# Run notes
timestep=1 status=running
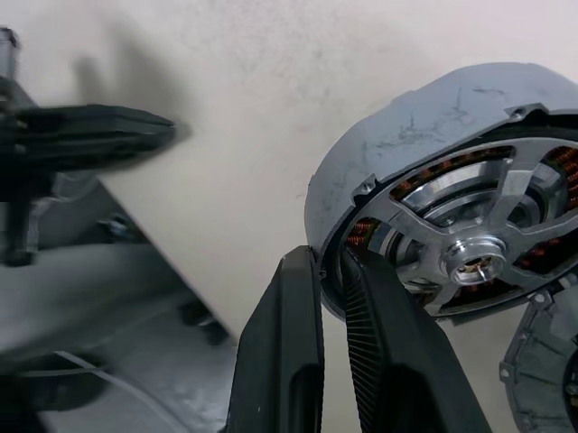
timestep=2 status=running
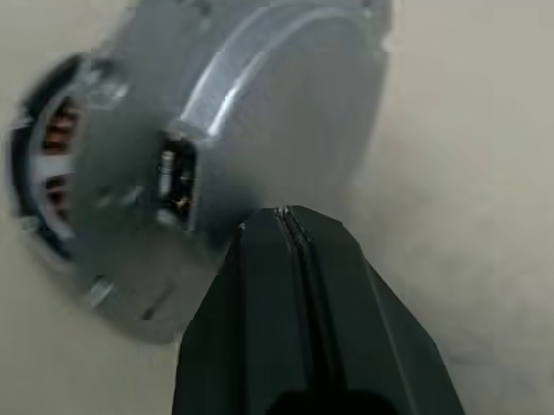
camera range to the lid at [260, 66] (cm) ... 8.8
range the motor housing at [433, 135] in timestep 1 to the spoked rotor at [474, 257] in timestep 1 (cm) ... 3.7
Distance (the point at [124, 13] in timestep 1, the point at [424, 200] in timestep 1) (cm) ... 24.3
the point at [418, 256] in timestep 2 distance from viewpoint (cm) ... 18.7
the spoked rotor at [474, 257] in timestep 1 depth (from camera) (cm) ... 9.1
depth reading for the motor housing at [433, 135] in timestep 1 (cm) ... 7.4
